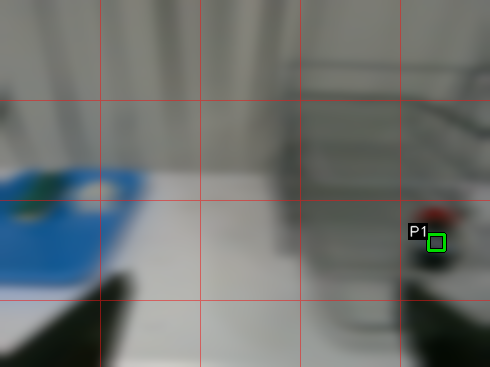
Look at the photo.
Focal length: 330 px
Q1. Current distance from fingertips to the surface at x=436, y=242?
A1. 333 mm.

